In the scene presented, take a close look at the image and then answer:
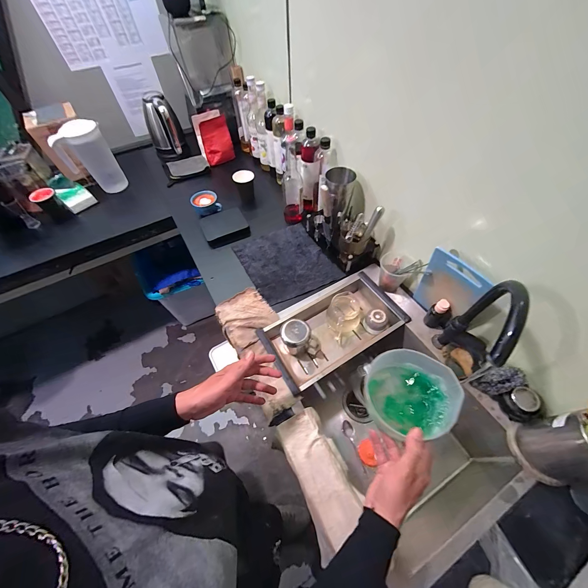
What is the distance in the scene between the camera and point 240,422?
142.5 centimetres

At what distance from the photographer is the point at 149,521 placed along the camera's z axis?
0.785 ft

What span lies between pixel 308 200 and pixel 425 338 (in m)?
0.64

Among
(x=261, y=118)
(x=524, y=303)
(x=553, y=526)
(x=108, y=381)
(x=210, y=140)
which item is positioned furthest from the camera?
(x=108, y=381)

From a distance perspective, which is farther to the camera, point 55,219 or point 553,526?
point 55,219

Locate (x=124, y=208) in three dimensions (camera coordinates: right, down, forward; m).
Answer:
(-0.718, -0.365, 1.084)

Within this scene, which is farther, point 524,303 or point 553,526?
point 553,526

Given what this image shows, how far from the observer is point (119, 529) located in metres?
0.21

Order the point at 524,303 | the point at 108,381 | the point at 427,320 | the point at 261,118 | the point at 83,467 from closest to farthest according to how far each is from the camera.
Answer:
1. the point at 83,467
2. the point at 524,303
3. the point at 427,320
4. the point at 261,118
5. the point at 108,381

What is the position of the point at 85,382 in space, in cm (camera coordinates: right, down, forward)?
(-128.2, 54.3, 157.5)

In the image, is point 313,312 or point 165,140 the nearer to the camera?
point 313,312

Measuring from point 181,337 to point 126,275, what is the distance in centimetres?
59.3

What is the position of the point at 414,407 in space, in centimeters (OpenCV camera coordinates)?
(22.0, 20.8, 46.6)

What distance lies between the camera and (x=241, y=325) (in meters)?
0.72

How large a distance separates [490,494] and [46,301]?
2.41m

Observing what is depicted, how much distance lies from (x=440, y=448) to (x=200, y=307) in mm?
1580

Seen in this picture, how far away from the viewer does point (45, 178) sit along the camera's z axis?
3.359ft

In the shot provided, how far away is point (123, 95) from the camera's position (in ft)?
3.93

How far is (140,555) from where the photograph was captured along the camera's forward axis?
8.14 inches

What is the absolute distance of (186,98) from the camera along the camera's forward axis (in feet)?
4.26

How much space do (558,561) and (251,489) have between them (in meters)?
1.09

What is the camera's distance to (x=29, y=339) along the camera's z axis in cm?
168.1

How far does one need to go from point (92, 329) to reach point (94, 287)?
11.42 inches
